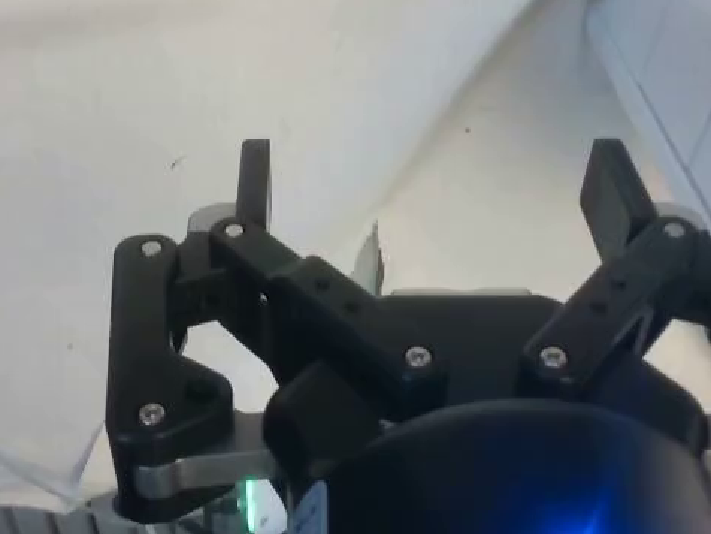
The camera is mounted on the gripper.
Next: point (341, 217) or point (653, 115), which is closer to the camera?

Point (653, 115)

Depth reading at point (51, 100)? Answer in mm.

~587 mm

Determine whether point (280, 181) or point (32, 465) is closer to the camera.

Point (280, 181)

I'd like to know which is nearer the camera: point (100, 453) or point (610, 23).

Point (610, 23)

